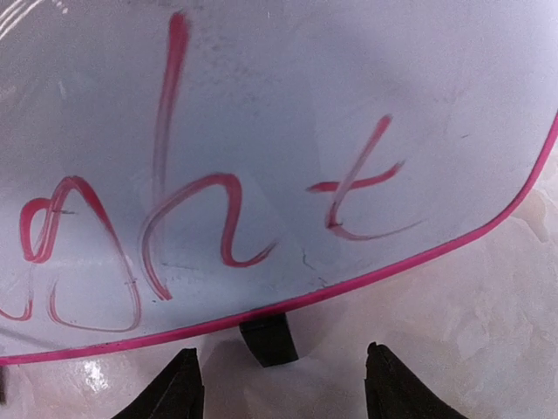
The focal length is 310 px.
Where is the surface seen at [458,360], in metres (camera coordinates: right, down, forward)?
(0.072, 0.061, 0.099)

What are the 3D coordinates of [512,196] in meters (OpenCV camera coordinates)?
(0.084, -0.005, 0.089)

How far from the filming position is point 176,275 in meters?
0.07

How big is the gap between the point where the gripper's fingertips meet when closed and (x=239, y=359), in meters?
0.02

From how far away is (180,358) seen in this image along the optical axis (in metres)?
0.08

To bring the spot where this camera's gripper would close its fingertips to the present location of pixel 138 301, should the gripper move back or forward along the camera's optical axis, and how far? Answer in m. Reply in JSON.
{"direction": "back", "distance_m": 0.023}

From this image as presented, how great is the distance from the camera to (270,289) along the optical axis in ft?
0.27

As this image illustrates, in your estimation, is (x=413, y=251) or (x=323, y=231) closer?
(x=323, y=231)

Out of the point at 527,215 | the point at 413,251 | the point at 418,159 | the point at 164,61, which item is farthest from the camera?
the point at 527,215

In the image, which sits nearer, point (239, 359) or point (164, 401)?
point (164, 401)

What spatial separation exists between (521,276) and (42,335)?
194 millimetres

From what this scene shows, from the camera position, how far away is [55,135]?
0.121ft

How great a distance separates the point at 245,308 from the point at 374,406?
2.08 inches

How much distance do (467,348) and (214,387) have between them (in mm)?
101

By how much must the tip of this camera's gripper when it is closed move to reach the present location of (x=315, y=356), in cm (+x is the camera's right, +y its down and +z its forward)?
(1.1, 0.2, 0.8)

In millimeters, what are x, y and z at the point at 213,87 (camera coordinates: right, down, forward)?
(-9, -17, 41)

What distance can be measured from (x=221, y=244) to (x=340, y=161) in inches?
1.17

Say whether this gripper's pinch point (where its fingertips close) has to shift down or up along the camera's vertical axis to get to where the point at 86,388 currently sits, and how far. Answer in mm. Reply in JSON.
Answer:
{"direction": "down", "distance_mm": 22}

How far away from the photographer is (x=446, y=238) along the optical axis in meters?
0.09

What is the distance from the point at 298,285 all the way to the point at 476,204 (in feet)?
0.20

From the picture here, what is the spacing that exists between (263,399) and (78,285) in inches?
2.92

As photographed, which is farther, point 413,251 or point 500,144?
point 413,251

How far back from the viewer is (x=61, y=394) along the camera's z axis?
0.09m

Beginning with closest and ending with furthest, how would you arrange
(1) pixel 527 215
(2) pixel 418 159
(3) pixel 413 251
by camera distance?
(2) pixel 418 159
(3) pixel 413 251
(1) pixel 527 215

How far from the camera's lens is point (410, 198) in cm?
7.1

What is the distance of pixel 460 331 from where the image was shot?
10.4 centimetres

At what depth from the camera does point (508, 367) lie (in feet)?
0.31
